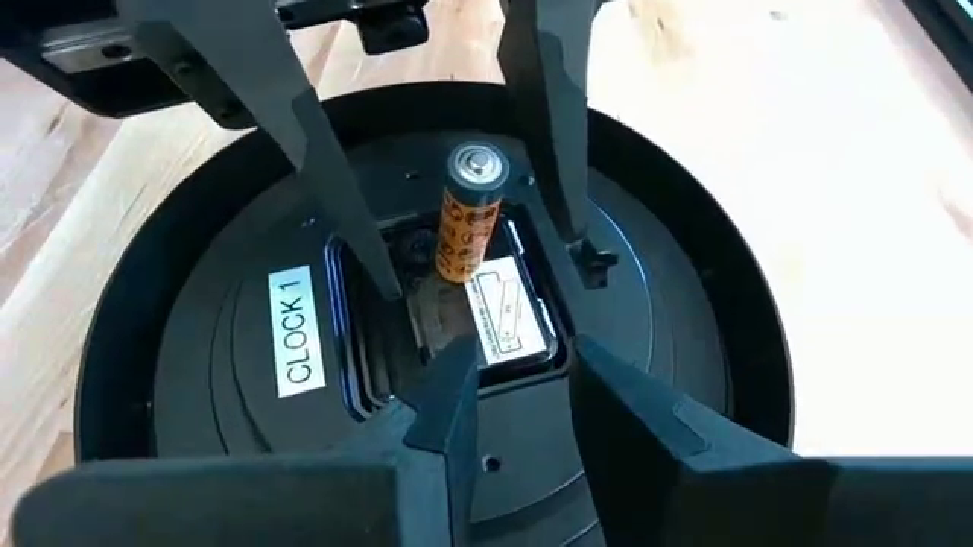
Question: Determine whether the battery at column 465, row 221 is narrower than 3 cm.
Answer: yes

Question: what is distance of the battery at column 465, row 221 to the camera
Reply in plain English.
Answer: It's roughly 12.3 cm from the lens.

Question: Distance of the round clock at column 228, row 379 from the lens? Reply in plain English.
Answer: I'd estimate 13.9 cm.

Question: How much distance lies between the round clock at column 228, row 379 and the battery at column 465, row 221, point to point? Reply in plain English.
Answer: About 8.2 cm apart.

